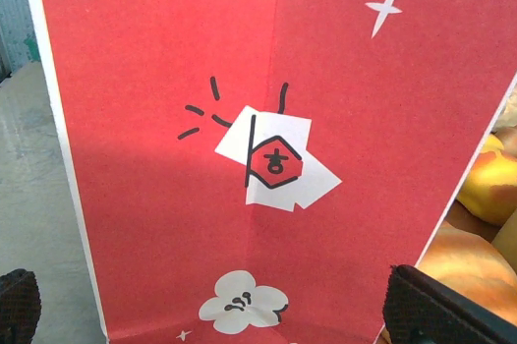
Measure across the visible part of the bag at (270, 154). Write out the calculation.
Actual size ~ 10.3 cm
Endpoints: (63, 154), (476, 154)
Size in pixels = 476 - 63 = 413 px
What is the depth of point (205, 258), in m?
0.134
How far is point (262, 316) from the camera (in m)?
0.157
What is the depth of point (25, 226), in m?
0.259
